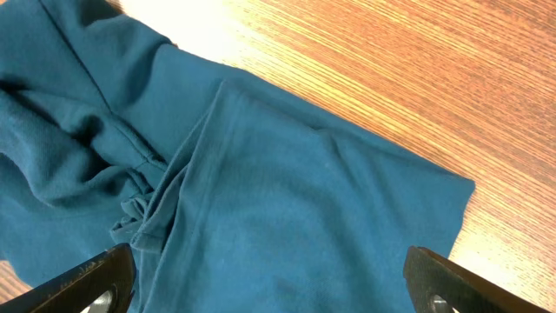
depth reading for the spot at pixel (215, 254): 21.7 cm
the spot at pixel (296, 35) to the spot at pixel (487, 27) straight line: 14.3 cm
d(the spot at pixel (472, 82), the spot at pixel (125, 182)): 27.5 cm
